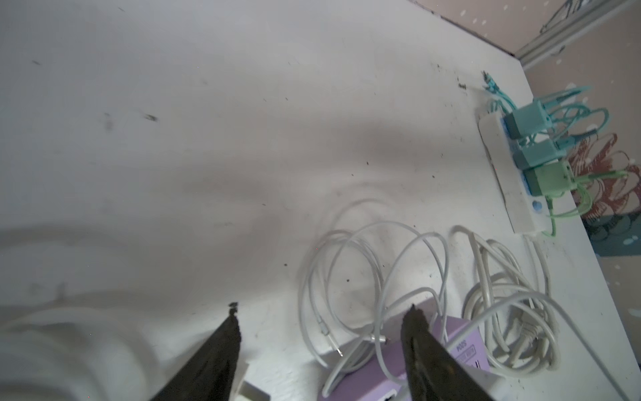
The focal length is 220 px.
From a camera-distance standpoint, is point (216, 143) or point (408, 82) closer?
point (216, 143)

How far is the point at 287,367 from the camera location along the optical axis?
158 mm

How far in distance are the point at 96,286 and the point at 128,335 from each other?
0.031 m

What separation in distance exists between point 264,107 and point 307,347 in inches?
7.39

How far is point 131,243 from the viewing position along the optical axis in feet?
0.446

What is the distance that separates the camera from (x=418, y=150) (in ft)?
0.960

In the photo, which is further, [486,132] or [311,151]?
[486,132]

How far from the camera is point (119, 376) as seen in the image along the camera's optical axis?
120 millimetres

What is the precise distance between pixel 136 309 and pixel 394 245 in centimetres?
21.0

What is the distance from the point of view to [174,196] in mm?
153

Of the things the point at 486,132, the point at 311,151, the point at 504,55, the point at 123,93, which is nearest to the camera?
the point at 123,93

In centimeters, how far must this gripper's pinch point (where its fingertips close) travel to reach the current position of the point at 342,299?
10.3

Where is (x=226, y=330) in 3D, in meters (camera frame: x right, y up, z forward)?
(-0.034, -0.046, 0.083)

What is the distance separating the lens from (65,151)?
0.436ft

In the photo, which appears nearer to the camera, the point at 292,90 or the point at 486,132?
the point at 292,90

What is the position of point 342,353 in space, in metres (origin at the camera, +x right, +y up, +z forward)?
(0.018, -0.117, 0.179)

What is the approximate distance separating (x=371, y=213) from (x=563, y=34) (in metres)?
0.751

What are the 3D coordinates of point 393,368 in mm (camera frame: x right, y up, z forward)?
(56, -121, 169)

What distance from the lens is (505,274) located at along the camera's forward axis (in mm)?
313

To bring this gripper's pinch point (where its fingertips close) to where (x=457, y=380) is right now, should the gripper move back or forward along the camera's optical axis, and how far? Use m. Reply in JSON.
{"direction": "back", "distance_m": 0.032}

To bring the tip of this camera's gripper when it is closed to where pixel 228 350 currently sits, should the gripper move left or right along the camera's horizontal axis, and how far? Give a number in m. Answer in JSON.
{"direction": "left", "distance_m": 0.032}

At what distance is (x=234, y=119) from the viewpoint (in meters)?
0.187

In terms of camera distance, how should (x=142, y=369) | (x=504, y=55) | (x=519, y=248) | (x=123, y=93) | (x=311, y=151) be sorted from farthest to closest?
(x=504, y=55) → (x=519, y=248) → (x=311, y=151) → (x=123, y=93) → (x=142, y=369)

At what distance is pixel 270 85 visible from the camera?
213 mm

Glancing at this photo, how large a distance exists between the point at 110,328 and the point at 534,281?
0.498 metres

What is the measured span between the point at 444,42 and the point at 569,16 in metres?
0.410

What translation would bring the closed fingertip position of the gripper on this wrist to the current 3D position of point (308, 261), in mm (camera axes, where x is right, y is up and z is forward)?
(-8, 0, 92)
